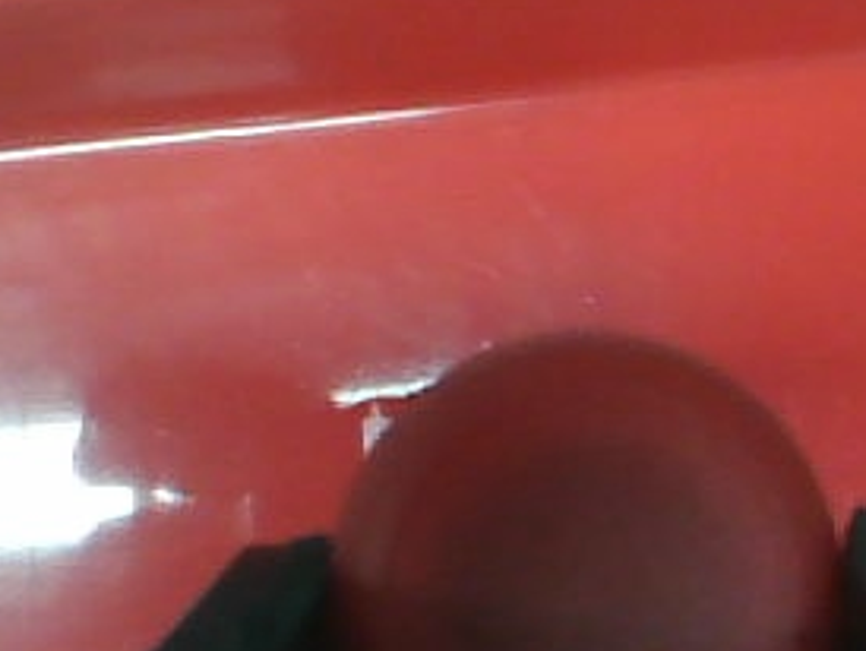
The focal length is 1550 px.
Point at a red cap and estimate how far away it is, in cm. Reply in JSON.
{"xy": [586, 602], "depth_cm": 11.2}
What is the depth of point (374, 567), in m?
0.114
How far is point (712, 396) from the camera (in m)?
0.121
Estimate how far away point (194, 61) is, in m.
0.188
